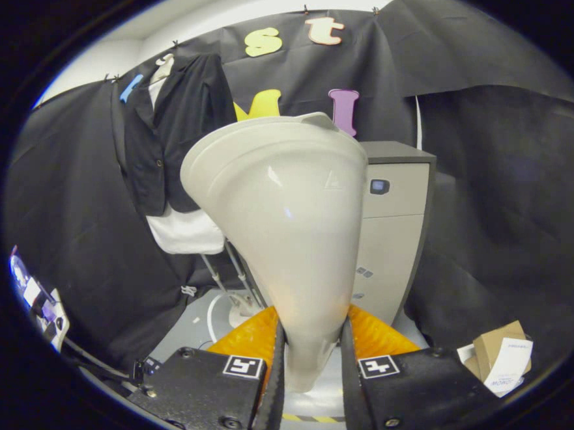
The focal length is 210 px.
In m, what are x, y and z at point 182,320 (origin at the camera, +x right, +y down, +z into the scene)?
(-0.816, 0.876, 1.226)

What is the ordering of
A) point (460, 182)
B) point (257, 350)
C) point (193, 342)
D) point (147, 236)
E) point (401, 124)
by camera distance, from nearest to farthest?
point (257, 350) < point (460, 182) < point (401, 124) < point (193, 342) < point (147, 236)

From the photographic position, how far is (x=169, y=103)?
0.48 m

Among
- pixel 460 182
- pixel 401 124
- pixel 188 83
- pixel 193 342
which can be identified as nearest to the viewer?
pixel 188 83

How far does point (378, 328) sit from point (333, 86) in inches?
43.32

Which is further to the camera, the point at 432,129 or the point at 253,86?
the point at 253,86

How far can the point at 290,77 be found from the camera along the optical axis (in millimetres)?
817

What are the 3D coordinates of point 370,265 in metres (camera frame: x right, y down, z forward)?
(0.233, 0.164, 0.546)

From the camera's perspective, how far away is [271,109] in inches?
35.55

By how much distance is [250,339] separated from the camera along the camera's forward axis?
0.290ft

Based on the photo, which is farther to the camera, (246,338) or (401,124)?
(401,124)

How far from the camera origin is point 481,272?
1.661ft

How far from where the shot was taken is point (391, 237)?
49.7cm

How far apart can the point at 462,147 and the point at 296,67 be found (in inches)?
34.01

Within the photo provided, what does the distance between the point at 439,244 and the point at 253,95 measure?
1254 mm

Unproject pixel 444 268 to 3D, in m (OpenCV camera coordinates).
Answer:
(0.747, 0.301, 0.771)

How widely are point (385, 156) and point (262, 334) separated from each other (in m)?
0.45

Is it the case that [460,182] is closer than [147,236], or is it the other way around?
[460,182]

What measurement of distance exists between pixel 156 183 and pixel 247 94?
0.68m

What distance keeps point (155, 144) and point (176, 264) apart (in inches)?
48.61

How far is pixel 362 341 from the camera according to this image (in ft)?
0.26

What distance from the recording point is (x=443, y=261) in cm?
77.8

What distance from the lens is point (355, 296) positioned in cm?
61.5
